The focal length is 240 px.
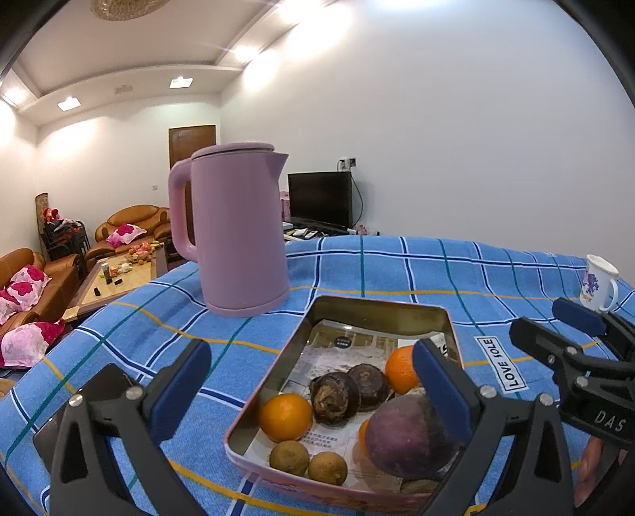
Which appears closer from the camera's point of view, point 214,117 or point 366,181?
point 366,181

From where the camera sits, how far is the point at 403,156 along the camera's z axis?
143.4cm

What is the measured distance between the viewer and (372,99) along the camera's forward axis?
1.44 meters

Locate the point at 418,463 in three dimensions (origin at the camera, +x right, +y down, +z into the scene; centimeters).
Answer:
(5.2, 9.4, 8.2)

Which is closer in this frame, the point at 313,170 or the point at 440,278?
the point at 440,278

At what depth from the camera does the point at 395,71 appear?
119.7cm

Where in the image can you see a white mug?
[597, 282]

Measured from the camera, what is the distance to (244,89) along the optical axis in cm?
270.0

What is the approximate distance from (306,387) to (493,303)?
31.7 cm

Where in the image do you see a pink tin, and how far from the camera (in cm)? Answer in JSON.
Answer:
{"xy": [381, 303], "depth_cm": 25.6}

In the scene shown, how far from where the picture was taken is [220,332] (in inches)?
11.08

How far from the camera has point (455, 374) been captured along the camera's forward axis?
0.239 ft

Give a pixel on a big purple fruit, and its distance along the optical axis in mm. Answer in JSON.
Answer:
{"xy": [408, 436], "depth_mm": 90}

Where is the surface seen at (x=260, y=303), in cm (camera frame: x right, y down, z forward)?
(-6.8, 4.4, 32.6)

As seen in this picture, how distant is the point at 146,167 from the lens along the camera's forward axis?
3037mm

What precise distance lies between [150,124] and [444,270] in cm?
451.4

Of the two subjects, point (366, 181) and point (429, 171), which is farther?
point (366, 181)

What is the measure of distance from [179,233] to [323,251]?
0.822 feet

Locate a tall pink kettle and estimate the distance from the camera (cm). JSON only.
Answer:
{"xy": [238, 230], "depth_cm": 28.9}

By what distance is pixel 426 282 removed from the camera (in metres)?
0.36

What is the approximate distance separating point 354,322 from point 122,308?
32.0cm
